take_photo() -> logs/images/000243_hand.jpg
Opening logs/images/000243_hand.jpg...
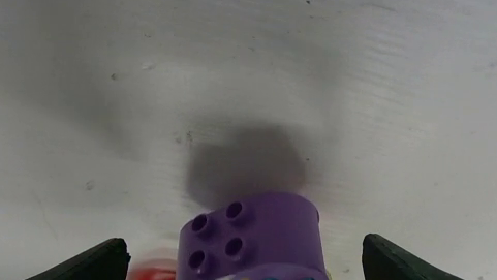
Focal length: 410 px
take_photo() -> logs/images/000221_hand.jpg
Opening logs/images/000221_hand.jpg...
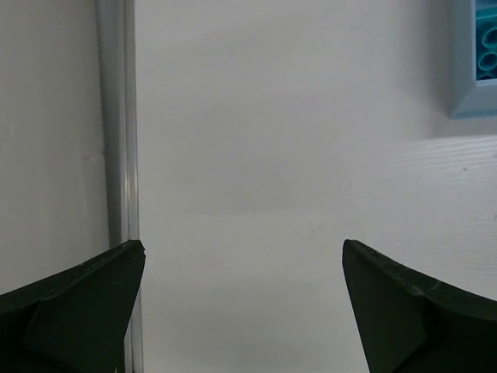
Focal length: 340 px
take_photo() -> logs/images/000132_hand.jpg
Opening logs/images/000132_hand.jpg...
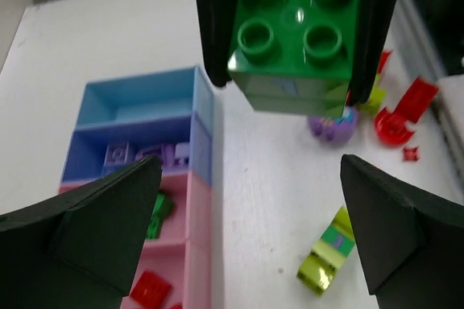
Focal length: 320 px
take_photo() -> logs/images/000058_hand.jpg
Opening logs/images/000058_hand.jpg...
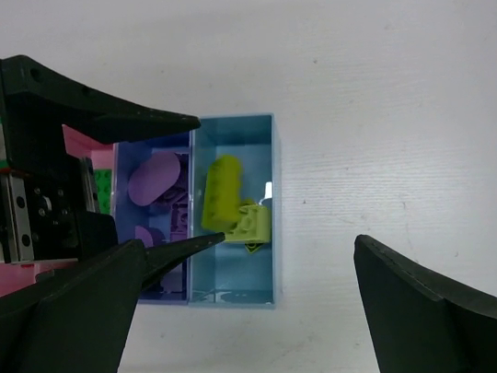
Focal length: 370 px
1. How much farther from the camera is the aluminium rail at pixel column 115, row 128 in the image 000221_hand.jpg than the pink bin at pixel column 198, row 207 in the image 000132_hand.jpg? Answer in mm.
62 mm
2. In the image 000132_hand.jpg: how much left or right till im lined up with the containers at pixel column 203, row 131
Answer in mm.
left: 67 mm
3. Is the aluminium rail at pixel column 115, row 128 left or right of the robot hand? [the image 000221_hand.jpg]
left
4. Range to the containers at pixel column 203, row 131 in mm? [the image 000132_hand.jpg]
407 mm
